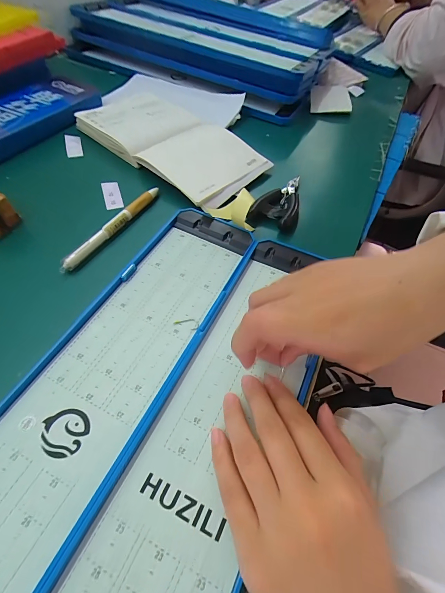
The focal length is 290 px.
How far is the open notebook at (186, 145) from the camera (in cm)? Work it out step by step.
Edges: (78, 112), (225, 203)
Actual size across the view: about 22.3 cm
Apparent size = sqrt((225 - 78)^2 + (203 - 112)^2) = 173 px
Distance from the camera = focal length * actual size / apparent size = 290 * 22.3 / 173 = 37.4 cm
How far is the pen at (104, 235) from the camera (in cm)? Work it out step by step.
Edges: (61, 271), (158, 188)
Actual size across the view: about 12.8 cm
Apparent size = sqrt((158 - 61)^2 + (271 - 188)^2) = 128 px
Distance from the camera = focal length * actual size / apparent size = 290 * 12.8 / 128 = 29.0 cm
